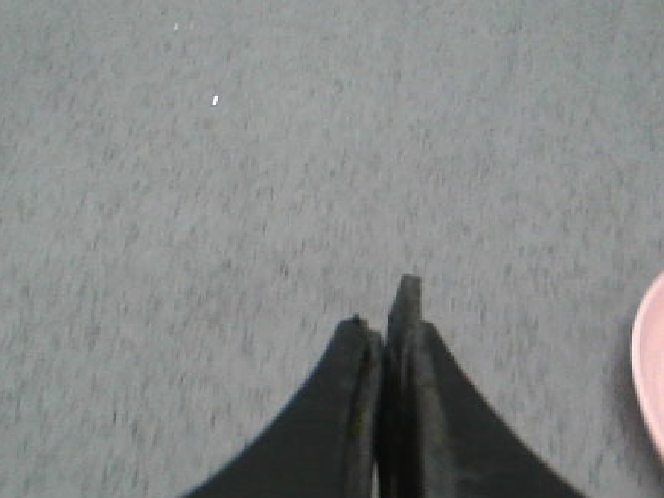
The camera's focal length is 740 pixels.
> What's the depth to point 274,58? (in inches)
20.4
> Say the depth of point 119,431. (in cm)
30.1
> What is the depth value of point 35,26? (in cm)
54.2
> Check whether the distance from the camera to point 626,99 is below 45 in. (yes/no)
yes
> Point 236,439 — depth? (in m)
0.299
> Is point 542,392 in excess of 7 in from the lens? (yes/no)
yes
